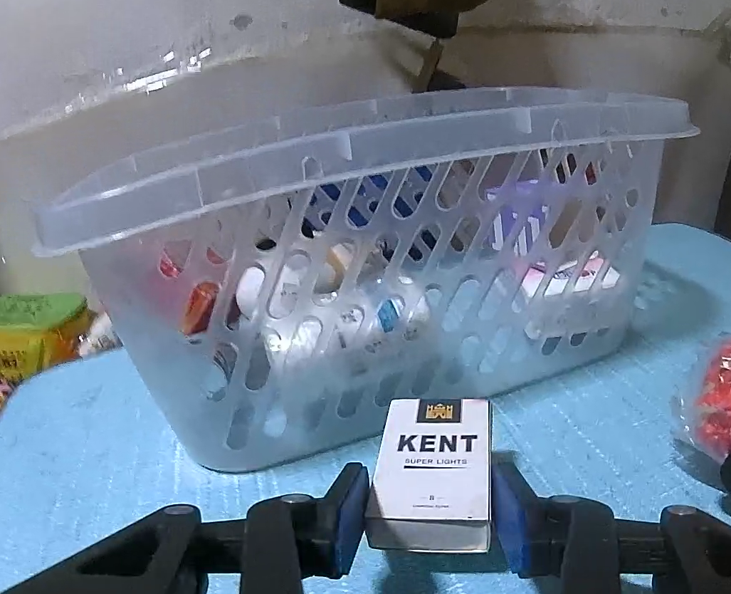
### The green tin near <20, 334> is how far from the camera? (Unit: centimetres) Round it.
~82 centimetres

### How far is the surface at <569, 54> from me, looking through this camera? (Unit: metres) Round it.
~0.97 metres

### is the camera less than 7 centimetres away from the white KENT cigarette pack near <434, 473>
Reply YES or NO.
NO

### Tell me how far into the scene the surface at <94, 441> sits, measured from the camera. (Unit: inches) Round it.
~10 inches

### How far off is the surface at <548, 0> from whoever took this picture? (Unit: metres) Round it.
~0.92 metres

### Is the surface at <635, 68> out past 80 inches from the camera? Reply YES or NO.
NO

